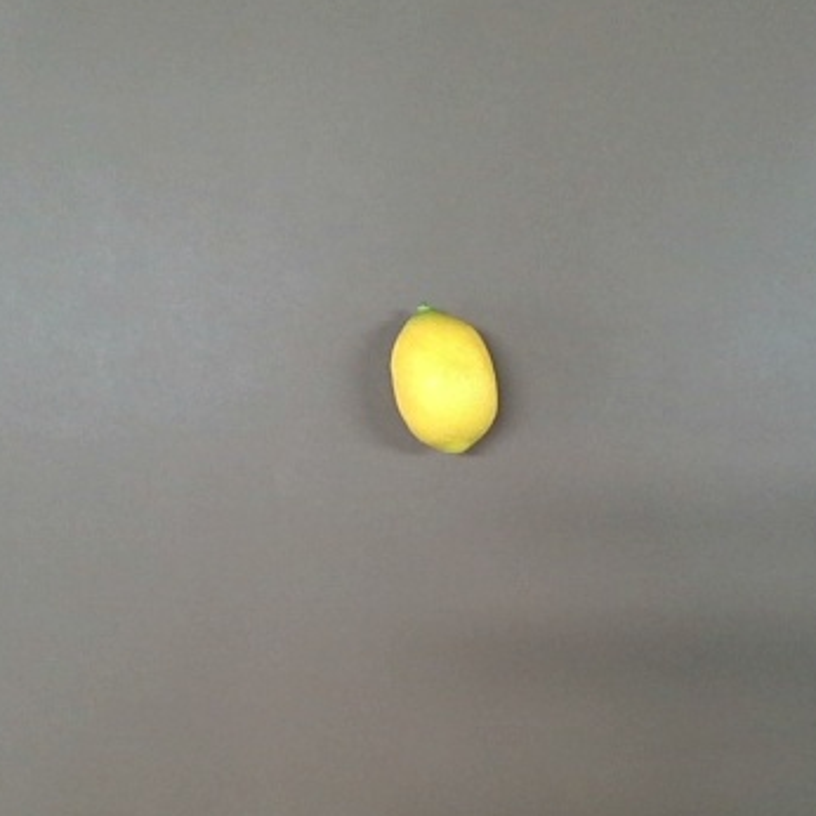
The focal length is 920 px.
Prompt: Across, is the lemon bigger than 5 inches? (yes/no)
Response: no

